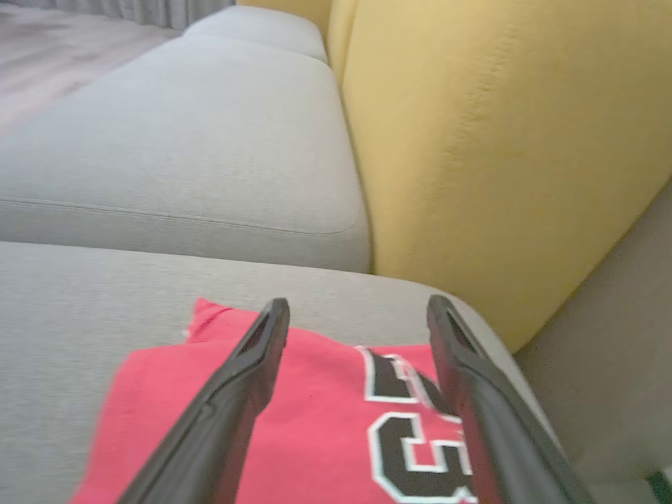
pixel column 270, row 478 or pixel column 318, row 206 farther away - Pixel column 318, row 206
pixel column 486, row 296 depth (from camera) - 0.464 metres
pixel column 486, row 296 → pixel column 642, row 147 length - 0.238 metres
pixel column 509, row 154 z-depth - 0.348 metres
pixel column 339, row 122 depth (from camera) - 0.856 metres
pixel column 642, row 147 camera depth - 0.349 metres
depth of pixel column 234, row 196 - 0.473 metres
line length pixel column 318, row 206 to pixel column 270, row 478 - 0.397 metres
